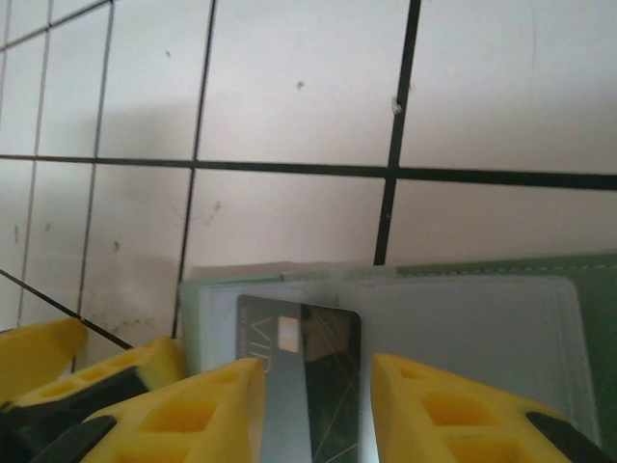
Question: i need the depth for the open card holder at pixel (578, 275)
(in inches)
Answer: 3.5 in

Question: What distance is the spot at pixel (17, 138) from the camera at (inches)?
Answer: 12.6 in

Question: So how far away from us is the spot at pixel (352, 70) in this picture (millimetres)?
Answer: 129 mm

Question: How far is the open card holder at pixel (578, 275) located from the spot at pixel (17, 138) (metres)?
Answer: 0.398 m

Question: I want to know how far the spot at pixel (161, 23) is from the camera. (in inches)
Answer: 7.9 in

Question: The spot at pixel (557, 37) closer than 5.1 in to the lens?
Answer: yes

